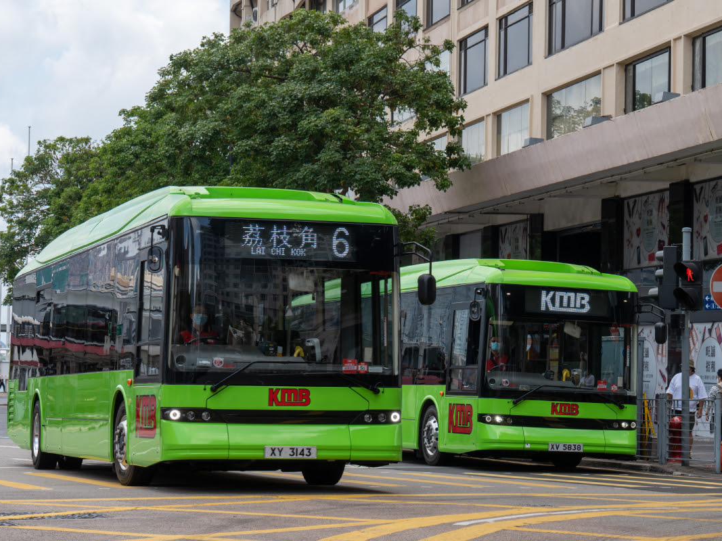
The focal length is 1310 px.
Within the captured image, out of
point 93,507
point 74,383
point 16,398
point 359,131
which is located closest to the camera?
point 93,507

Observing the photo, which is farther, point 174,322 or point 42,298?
point 42,298

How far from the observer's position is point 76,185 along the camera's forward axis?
60.4 m

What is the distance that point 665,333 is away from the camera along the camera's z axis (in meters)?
18.9

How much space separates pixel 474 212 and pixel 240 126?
27.2 feet

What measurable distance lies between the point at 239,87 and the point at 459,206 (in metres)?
7.47

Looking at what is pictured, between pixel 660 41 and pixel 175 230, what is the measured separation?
18.3m

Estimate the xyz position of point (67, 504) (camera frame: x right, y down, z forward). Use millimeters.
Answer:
(-2558, 2037, 11421)

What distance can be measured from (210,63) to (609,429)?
17636 mm

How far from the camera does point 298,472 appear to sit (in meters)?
17.1

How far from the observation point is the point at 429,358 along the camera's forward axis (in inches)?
806

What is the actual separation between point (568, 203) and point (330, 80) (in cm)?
746

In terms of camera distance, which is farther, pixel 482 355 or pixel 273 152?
pixel 273 152

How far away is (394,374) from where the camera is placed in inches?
515

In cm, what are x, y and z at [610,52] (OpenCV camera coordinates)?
(580, -507, 3044)

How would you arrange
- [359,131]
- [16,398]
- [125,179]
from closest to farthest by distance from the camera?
[16,398]
[359,131]
[125,179]

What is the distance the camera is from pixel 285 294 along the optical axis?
1277 cm

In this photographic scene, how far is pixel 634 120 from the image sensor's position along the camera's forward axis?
27406mm

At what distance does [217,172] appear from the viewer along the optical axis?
110 feet

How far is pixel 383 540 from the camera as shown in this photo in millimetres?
8742

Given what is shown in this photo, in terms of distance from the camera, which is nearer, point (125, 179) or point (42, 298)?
point (42, 298)

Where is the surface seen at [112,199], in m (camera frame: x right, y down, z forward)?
(-8.17, -2.35, 43.15)

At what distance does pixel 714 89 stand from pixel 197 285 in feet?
49.5
